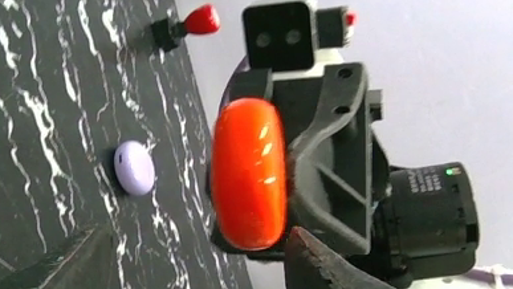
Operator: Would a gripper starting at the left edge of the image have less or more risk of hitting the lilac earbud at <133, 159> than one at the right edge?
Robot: more
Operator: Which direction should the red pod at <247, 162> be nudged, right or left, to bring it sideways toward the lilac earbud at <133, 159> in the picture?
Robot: left
